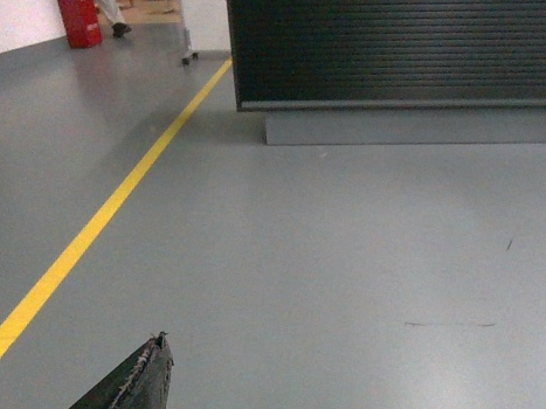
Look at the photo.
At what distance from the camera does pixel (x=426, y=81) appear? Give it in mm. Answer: About 1626 millimetres
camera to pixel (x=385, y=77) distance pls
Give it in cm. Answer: About 163.7 centimetres
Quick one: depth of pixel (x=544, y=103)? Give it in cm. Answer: About 160.5 centimetres
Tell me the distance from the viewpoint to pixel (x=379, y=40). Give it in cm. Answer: About 158.7 centimetres
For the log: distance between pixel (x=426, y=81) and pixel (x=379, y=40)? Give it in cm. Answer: About 21.7 centimetres
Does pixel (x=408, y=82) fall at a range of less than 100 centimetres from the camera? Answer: No
